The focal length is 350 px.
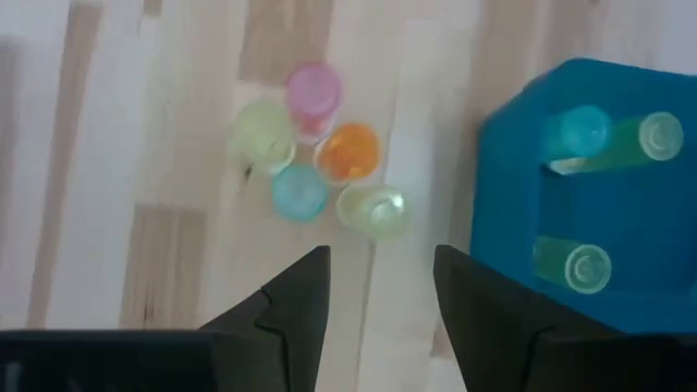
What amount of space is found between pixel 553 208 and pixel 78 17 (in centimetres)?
28.8

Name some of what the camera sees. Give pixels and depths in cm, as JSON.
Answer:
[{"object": "basket", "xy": [512, 142], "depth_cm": 17.1}]

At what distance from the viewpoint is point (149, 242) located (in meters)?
0.187

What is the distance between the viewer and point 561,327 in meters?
0.060

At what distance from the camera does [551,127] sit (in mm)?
159

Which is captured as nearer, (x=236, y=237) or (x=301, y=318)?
(x=301, y=318)

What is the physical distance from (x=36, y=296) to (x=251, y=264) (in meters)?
0.107

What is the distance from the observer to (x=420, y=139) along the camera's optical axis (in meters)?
0.210

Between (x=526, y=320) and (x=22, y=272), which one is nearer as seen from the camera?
(x=526, y=320)

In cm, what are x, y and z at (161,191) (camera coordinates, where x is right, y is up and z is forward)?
(-10.1, 0.4, 18.8)

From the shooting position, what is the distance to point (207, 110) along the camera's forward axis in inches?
7.52

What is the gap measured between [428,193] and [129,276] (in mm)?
171

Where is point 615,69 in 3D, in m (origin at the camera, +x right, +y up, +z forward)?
(0.115, 0.056, 0.153)

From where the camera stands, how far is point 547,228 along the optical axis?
0.730 ft

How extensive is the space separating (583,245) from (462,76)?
115 mm

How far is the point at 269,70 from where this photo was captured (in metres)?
0.196

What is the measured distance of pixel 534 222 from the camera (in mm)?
152
